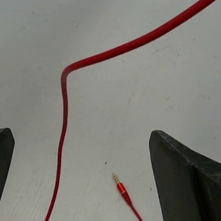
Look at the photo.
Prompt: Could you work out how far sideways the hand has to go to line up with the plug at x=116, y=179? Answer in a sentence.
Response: The left/right gap between the gripper fingers and the plug at x=116, y=179 measures 0.04 m right.

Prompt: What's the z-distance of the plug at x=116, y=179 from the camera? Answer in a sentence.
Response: The distance from the camera to the plug at x=116, y=179 is 0.30 m.

